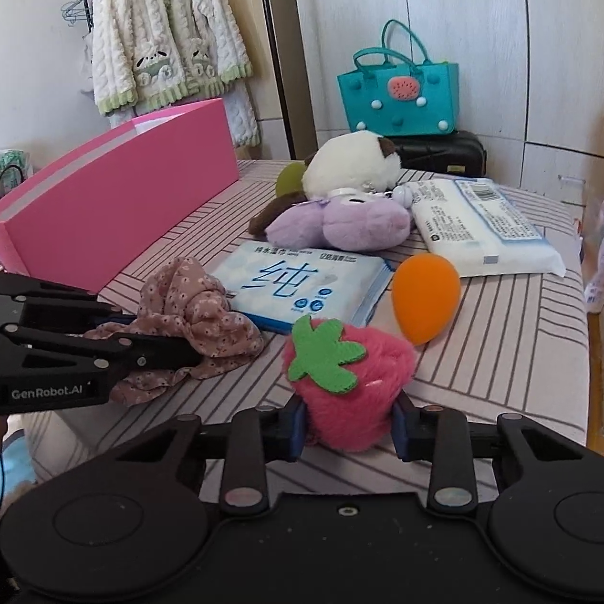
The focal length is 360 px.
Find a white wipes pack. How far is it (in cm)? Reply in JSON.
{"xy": [467, 223], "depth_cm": 24.8}
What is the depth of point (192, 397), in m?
0.182
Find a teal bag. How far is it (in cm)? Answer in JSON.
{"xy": [388, 98], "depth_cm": 81.8}
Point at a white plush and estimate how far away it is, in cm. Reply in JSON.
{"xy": [351, 161], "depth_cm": 26.2}
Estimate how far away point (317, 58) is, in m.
0.933
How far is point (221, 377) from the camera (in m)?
0.192
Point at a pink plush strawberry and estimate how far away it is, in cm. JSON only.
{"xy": [348, 372], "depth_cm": 12.1}
